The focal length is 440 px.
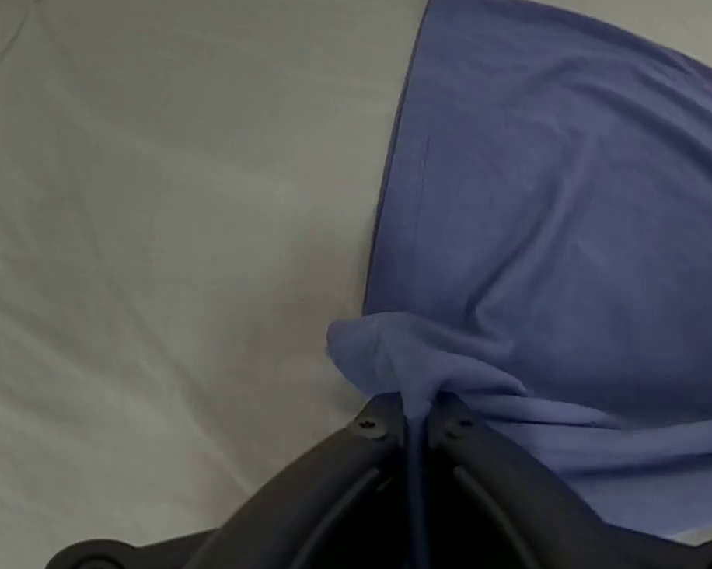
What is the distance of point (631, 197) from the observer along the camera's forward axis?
0.237m

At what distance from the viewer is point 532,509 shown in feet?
0.213

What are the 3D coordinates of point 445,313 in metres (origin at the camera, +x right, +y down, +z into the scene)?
(0.042, 0.014, 0.208)

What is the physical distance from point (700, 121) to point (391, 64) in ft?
0.850

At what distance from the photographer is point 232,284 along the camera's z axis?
8.47 inches

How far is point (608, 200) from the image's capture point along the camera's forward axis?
0.235m

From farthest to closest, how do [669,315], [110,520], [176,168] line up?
[176,168], [669,315], [110,520]

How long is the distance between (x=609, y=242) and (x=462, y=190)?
3.58 inches

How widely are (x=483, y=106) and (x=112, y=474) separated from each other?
0.299 m

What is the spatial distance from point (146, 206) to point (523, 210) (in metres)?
0.214

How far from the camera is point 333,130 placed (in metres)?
0.262

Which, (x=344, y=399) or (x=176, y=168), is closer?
(x=344, y=399)

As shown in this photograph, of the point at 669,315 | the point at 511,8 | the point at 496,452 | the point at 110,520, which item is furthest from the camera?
the point at 511,8

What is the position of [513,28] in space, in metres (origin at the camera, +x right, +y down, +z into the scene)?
(0.130, -0.213, 0.311)

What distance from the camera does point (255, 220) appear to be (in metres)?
0.232

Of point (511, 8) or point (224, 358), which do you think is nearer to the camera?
point (224, 358)

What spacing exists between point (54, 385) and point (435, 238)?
0.690 ft

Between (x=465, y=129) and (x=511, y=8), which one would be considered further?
(x=511, y=8)

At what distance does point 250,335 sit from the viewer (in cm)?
20.5

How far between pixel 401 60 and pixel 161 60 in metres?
0.189

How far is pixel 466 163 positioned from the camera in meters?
0.247

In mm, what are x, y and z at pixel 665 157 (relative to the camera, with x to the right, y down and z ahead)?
(219, -83, 251)

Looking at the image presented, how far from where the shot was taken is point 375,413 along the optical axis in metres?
0.105
